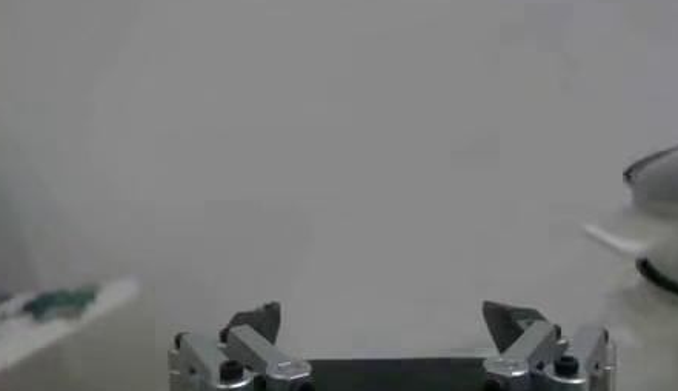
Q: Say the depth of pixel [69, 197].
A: approx. 712 millimetres
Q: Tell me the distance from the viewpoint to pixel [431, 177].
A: approx. 639 millimetres
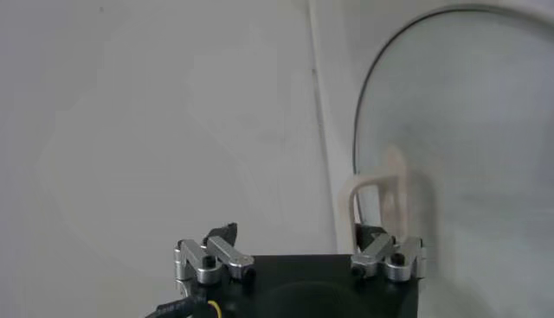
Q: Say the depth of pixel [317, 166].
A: approx. 504 millimetres
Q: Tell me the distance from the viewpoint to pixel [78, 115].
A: approx. 443 millimetres
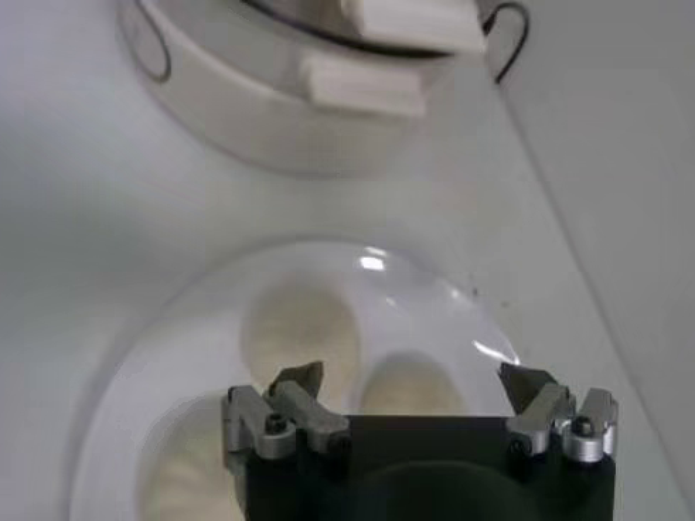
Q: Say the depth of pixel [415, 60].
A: approx. 335 millimetres
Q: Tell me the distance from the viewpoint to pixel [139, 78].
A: approx. 383 millimetres
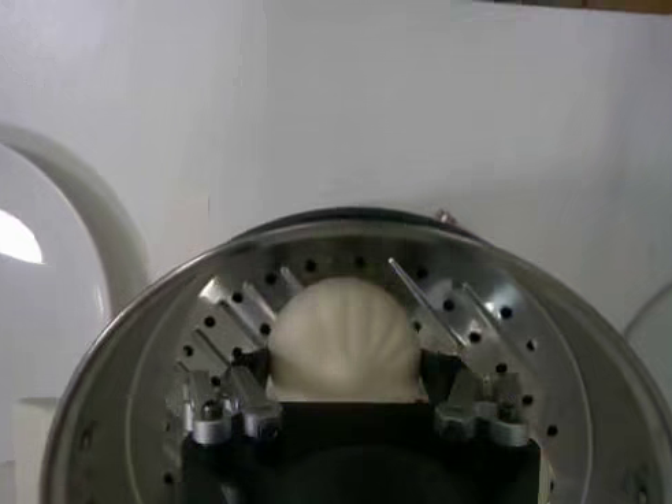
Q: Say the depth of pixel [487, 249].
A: approx. 184 millimetres
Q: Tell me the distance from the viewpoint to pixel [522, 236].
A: approx. 397 millimetres
